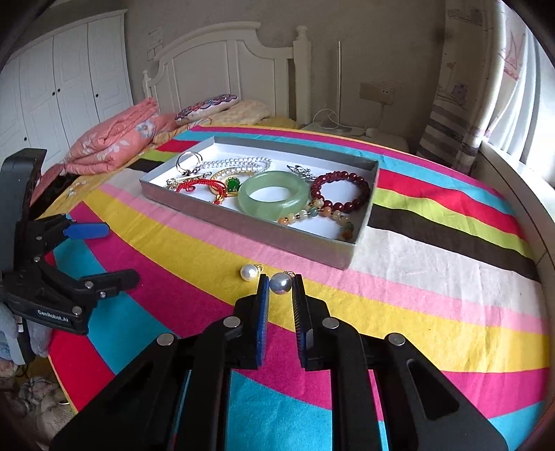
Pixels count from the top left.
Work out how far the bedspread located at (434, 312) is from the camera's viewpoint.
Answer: That's 13.1 centimetres.
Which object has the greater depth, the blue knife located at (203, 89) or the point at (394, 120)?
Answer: I don't see a blue knife.
